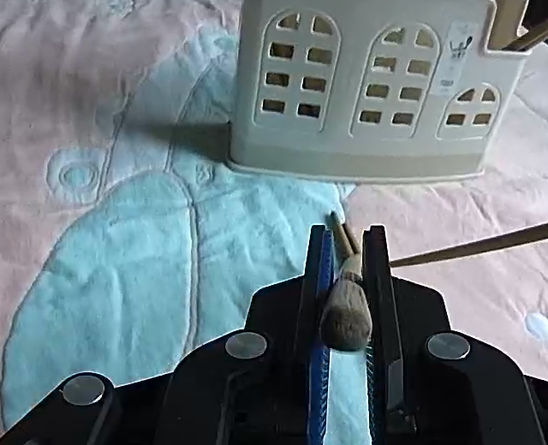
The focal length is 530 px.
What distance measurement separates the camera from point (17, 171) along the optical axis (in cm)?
32.1

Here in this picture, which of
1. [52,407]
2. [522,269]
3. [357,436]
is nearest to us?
[52,407]

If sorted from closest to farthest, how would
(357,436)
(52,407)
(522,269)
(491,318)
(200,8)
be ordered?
(52,407) → (357,436) → (491,318) → (522,269) → (200,8)

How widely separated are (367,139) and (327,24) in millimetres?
87

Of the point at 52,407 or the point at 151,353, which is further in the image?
the point at 151,353

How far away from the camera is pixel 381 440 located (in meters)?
0.074

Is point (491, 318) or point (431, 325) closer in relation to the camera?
point (431, 325)

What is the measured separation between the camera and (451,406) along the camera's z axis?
0.075 meters

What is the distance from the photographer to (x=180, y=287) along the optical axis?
0.928 ft

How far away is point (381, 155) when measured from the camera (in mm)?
347

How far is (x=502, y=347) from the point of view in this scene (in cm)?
27.2

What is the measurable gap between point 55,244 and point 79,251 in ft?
0.051

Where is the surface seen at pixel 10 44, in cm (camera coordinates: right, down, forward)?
(-25.2, -14.9, 43.0)

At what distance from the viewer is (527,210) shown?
1.154 ft

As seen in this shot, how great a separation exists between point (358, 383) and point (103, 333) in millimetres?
128

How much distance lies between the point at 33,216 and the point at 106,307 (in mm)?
80

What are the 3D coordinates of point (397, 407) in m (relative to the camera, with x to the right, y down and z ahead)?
(0.017, 0.028, 0.074)

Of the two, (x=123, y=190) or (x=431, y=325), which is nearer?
(x=431, y=325)

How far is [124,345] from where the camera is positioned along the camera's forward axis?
0.252m

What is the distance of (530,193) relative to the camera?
36.5 cm

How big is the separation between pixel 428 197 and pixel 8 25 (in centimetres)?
42.4

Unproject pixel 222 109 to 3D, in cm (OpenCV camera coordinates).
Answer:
(-4.1, -8.7, 40.5)

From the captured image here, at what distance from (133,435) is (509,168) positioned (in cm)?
38.5
